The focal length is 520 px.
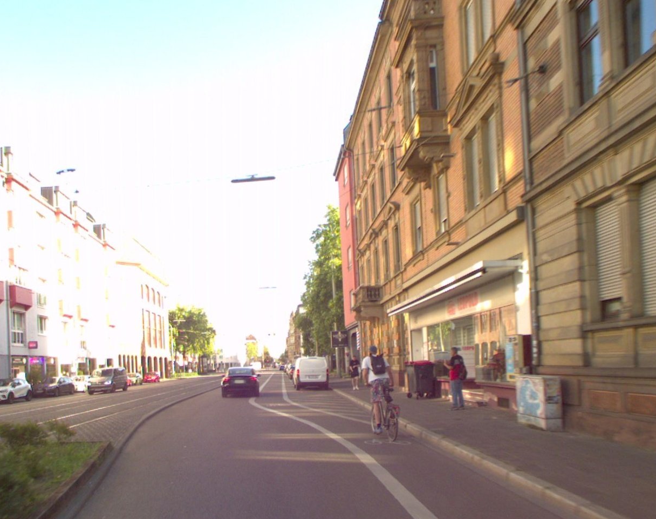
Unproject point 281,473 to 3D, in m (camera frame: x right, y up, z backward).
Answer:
(-0.65, -2.98, -7.04)

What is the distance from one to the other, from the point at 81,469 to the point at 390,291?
21.0 meters

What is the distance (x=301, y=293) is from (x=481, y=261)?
5856cm

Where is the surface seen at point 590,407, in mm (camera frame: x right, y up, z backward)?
(4597, -2644, -9818)

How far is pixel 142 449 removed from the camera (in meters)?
9.03

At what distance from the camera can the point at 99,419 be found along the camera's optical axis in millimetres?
14407

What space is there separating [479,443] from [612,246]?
13.2 feet

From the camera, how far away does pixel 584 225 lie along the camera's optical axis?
10586mm

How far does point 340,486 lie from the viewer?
632cm

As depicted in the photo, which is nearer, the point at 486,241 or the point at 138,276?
the point at 486,241

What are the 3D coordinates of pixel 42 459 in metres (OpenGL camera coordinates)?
(-3.76, -2.55, -6.10)

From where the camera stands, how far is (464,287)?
49.9ft

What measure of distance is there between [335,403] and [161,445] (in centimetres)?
1134

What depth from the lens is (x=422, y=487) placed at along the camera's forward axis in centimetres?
633

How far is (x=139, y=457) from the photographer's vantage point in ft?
27.3

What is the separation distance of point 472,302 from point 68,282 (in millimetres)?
40018

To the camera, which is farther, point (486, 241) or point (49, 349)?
point (49, 349)

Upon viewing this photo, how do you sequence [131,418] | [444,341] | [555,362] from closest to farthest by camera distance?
[555,362] → [131,418] → [444,341]

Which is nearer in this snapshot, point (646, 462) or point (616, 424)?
point (646, 462)

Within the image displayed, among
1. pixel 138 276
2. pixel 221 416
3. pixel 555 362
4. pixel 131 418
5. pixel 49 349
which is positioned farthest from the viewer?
pixel 138 276

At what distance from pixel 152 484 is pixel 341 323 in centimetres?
4071

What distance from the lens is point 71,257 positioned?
4594 cm

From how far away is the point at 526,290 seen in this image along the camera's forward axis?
12.4m
